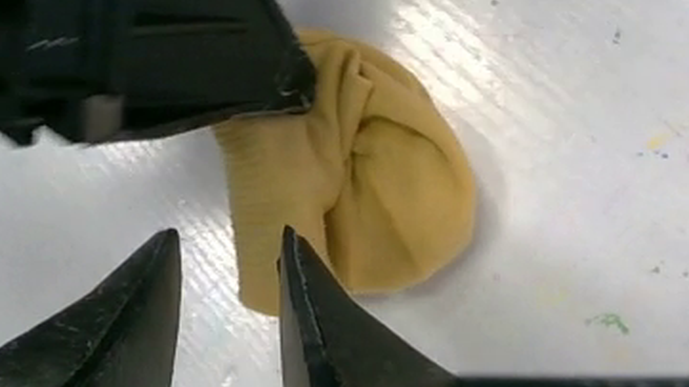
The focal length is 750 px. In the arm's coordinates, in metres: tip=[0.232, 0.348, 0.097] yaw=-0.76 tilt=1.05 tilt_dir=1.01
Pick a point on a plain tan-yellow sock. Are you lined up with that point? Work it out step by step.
Plain tan-yellow sock: at (367, 174)
Where the gripper would land if lowered straight down: (334, 256)
Offset right in the image ~ 0.015 m
Offset up in the image ~ 0.022 m
Image right, in the arm's axes = (cos(yaw), sin(yaw)) = (cos(-0.76), sin(-0.76)) = (0.725, -0.689)
Image up, in the arm's axes = (-sin(yaw), cos(yaw)) = (0.689, 0.725)
Move = offset right * image right + offset up * image up = 0.015 * (0.725, -0.689) + 0.022 * (0.689, 0.725) = (0.026, 0.006) m
Goal = tip + move = (0.232, 0.348) + (0.026, 0.006) = (0.258, 0.354) m
Length of the move = sqrt(0.026**2 + 0.006**2) = 0.027 m
Lined up (within 0.02 m)? 0.027 >= 0.02, so no
